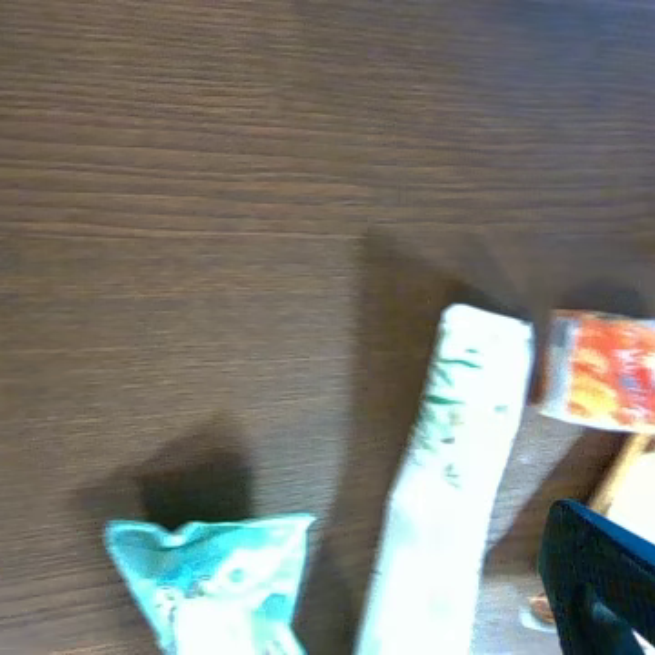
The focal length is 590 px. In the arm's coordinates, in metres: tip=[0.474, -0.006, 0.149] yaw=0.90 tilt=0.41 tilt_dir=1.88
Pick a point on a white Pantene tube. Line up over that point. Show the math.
White Pantene tube: pixel (426, 574)
Spot straight below the gripper: (162, 364)
Error right in the picture ≈ 0.111 m
Error up in the picture ≈ -0.091 m
Picture right, in the arm's axes = (cos(yaw), sin(yaw)) = (cos(0.90), sin(0.90)) = (0.622, 0.783)
Picture up, in the arm's axes = (-sin(yaw), cos(yaw)) = (-0.783, 0.622)
Move = error right × picture right + error up × picture up = 0.111 × (0.622, 0.783) + (-0.091) × (-0.783, 0.622) = (0.140, 0.030) m
Target = tip + move = (0.474, -0.006) + (0.140, 0.030) = (0.614, 0.024) m
Length of the move = √(0.140² + 0.030²) = 0.143 m
Already lined up (within 0.02 m)? 0.143 ≥ 0.02, so no
